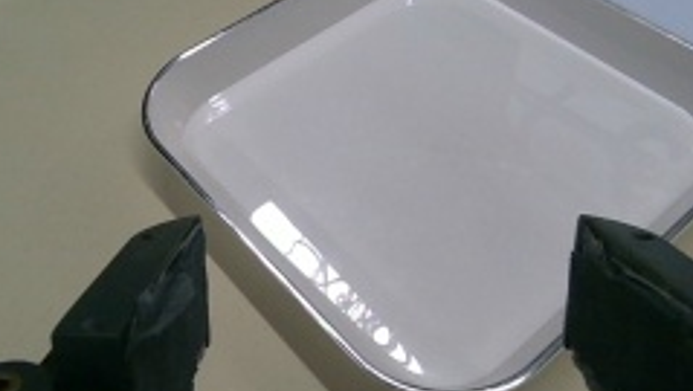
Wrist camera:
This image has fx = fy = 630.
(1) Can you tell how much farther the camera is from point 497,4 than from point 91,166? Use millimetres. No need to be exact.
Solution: Approx. 33 millimeters.
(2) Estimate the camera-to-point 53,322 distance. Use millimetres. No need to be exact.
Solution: Approx. 179 millimeters.
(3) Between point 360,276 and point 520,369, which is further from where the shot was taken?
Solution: Point 360,276.
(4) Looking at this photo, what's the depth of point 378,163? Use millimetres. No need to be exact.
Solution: Approx. 206 millimeters.
